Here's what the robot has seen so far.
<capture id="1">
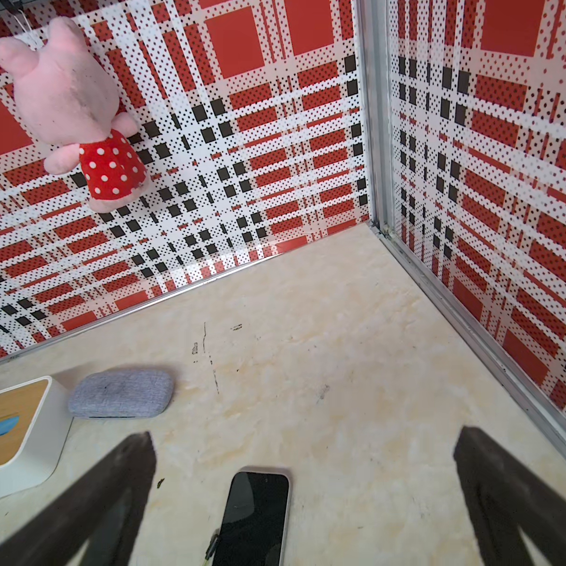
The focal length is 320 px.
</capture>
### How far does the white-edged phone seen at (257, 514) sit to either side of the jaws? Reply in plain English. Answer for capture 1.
Taken left-right from the claw, the white-edged phone seen at (257, 514) is located 0.049m to the left.

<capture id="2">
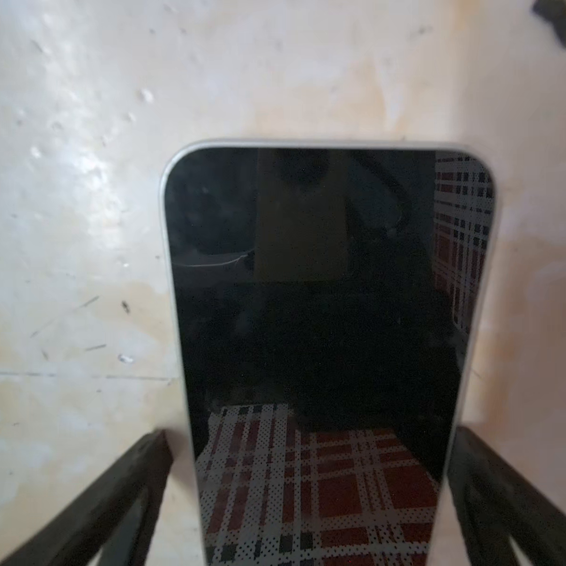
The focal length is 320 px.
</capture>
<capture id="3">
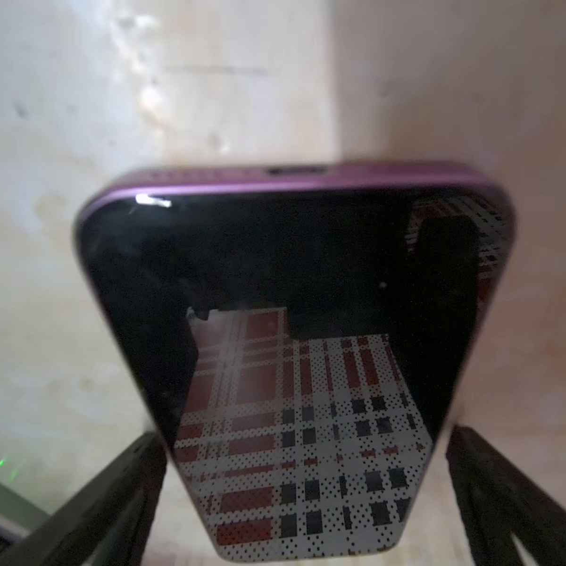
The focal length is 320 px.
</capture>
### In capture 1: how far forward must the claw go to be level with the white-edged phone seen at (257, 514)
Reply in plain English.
Moving straight along its axis, the tool tip reaches the level of the white-edged phone seen at (257, 514) after 0.134m.

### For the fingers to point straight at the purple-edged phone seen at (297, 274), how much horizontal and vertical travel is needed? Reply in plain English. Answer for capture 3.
The end effector points straight at the purple-edged phone seen at (297, 274) after shifting 0.001m to the left and 0.061m up.

